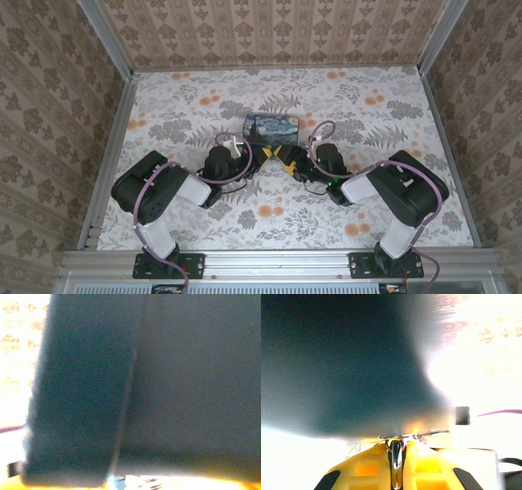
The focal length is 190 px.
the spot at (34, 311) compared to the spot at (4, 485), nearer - the spot at (4, 485)
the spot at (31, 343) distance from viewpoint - 68.3 centimetres
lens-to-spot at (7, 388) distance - 64.4 centimetres
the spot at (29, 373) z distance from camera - 66.9 centimetres
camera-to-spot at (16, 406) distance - 64.4 centimetres
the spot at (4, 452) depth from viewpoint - 61.6 centimetres
